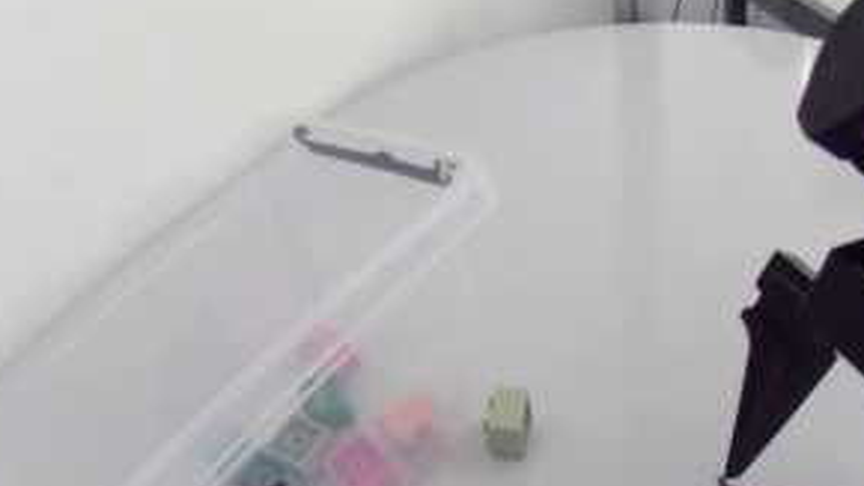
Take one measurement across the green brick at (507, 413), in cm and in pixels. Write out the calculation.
Actual size ≈ 4.5 cm
Endpoints: (507, 386), (507, 460)
Apparent size = 460 - 386 = 74 px
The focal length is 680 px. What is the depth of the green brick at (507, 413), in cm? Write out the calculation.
Depth = focal length * actual size / apparent size = 680 * 4.5 / 74 = 41.4 cm
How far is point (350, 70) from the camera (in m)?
0.807
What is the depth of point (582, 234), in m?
0.556
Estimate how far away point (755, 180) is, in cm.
58.7
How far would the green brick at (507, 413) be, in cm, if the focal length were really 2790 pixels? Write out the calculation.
Depth = focal length * actual size / apparent size = 2790 * 4.5 / 74 = 169.7 cm
